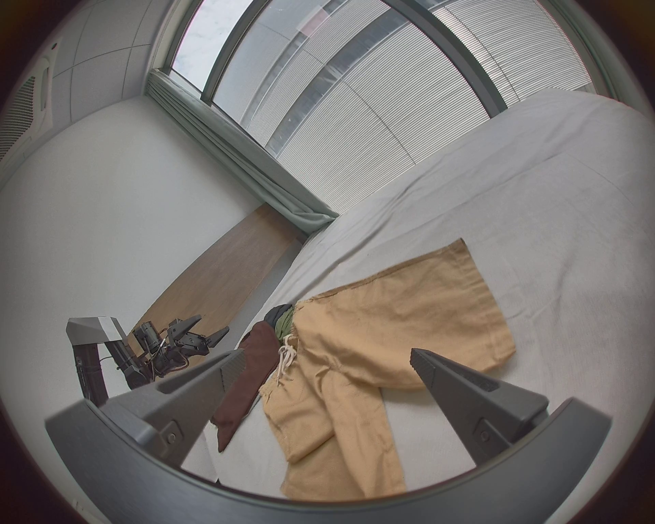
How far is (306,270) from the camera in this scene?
859 mm

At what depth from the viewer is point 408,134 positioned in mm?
842

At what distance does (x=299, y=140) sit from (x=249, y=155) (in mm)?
389

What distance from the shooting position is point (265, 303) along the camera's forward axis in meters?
0.99

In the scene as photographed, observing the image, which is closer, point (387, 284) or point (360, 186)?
point (387, 284)

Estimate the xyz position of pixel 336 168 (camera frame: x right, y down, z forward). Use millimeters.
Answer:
(62, -641, 1125)

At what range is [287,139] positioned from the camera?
3.573 feet

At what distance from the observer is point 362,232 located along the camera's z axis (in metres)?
0.70

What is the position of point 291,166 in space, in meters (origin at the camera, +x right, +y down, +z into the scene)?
(-0.268, -0.709, 1.212)

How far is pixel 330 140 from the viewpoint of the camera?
3.330ft

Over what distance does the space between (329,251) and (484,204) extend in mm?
637

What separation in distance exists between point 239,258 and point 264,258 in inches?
6.93

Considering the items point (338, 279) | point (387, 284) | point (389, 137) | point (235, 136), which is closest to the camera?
point (387, 284)

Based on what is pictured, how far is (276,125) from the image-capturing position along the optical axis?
1049mm

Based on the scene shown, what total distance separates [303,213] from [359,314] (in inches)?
42.37

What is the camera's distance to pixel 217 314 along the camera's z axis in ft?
2.82

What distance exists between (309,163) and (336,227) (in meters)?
0.52

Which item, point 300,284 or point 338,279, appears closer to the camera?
point 338,279

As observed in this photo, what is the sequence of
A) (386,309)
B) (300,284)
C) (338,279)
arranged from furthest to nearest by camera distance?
1. (300,284)
2. (338,279)
3. (386,309)

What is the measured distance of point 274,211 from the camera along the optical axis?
140.7cm

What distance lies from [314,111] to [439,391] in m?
1.34

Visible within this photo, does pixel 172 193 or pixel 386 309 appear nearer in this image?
pixel 386 309

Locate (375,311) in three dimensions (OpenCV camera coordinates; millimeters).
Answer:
(91, 94, 324)
